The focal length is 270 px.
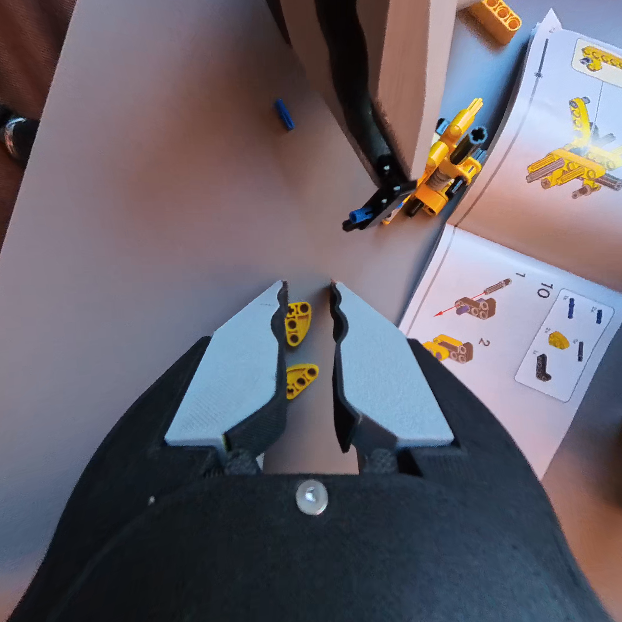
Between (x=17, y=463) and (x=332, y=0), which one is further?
(x=17, y=463)

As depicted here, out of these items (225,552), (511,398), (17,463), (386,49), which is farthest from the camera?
(17,463)

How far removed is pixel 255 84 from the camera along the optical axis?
0.156 metres

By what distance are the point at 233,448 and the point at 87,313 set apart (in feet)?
0.517

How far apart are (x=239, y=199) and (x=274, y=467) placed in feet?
0.518

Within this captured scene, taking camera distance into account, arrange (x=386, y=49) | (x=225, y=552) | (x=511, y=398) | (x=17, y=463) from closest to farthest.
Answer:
(x=225, y=552) → (x=386, y=49) → (x=511, y=398) → (x=17, y=463)

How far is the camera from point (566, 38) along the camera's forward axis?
135mm

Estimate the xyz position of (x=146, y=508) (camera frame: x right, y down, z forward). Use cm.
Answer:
(-3.1, 3.7, 5.1)

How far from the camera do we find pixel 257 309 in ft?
0.359

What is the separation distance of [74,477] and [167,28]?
0.273 metres

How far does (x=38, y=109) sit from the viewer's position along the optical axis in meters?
0.172

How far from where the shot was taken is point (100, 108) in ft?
0.530

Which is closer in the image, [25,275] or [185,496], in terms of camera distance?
[185,496]

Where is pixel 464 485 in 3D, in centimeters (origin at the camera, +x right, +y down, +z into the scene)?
(3.1, 3.5, 5.5)

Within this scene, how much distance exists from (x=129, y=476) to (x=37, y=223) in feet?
0.624

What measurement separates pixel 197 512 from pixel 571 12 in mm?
268

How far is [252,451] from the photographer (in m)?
0.069

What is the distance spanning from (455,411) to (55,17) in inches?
11.62

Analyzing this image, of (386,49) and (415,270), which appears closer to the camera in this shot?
(386,49)

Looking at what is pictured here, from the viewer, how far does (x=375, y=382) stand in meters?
0.078

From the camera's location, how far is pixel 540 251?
143 mm

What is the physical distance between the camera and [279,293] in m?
0.123

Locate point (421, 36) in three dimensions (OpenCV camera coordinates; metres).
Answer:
(0.027, -0.067, 0.066)
